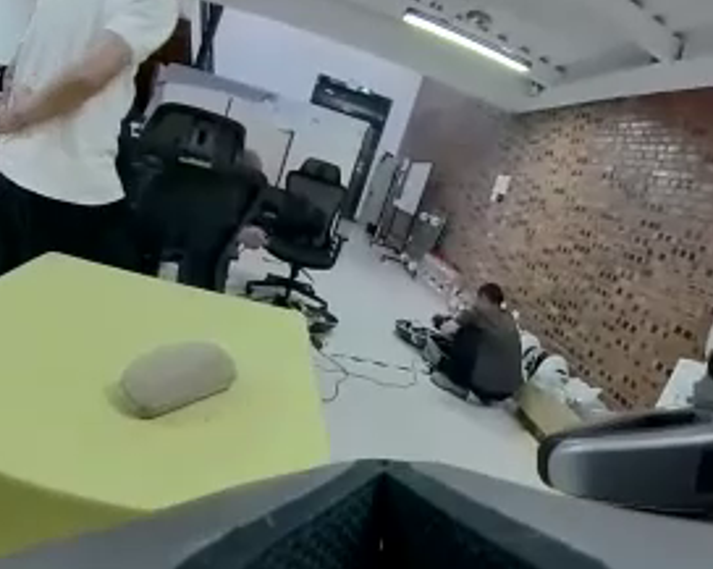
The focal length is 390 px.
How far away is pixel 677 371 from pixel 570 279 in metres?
1.397

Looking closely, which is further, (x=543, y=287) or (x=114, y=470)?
(x=543, y=287)

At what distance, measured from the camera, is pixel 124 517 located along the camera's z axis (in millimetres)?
328

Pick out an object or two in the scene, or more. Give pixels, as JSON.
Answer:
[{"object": "grey-beige glasses case", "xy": [176, 378]}, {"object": "person", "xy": [90, 87]}]

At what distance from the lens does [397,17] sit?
11.181 ft

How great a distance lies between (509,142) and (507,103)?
456 millimetres

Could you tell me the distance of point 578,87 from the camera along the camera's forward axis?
320.6cm

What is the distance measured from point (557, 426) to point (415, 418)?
0.808 metres

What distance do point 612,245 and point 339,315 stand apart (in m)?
2.128

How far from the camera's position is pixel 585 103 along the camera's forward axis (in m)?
3.055

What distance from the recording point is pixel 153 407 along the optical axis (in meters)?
0.438

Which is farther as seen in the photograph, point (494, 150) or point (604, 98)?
point (494, 150)

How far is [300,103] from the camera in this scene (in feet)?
15.665

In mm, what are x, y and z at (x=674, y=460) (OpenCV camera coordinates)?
(125, 72, 124)

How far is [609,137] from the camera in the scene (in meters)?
2.705

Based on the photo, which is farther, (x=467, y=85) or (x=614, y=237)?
(x=467, y=85)

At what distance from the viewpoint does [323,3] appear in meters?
3.485

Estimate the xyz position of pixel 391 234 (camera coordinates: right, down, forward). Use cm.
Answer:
(58.1, -82.5, 646.0)
